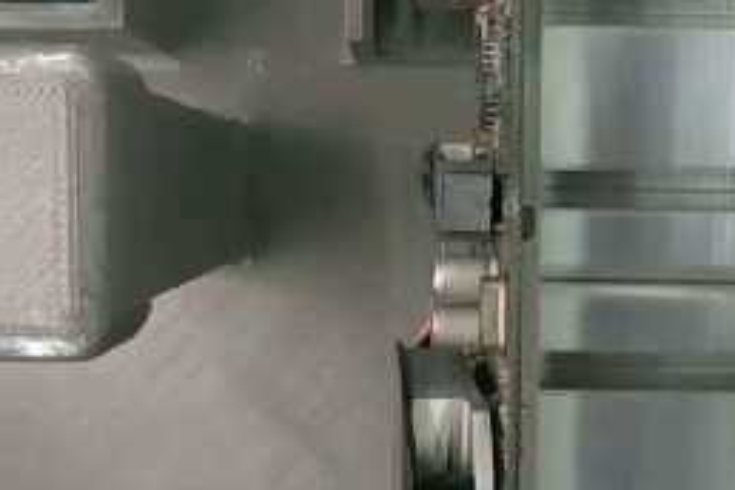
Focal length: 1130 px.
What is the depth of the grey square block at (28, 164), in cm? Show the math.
Actual size ≈ 2.9 cm
Endpoints: (28, 44), (28, 360)
Apparent size = 360 - 44 = 316 px
Distance = focal length * actual size / apparent size = 1130 * 2.9 / 316 = 10.4 cm
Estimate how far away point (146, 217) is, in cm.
11.5
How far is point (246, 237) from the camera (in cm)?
24.1
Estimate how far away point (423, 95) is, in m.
0.240
